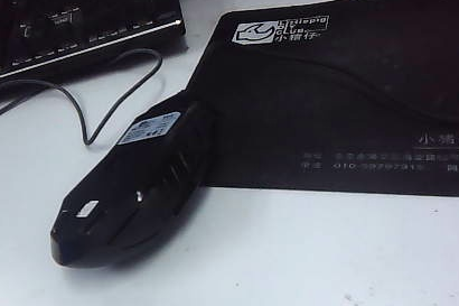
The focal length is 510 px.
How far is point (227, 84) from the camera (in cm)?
36.5
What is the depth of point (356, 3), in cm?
40.3
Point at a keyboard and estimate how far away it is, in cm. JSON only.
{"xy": [67, 16], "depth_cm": 42.5}
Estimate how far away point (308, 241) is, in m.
0.25
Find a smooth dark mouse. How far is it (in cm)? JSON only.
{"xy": [129, 198], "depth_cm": 23.2}
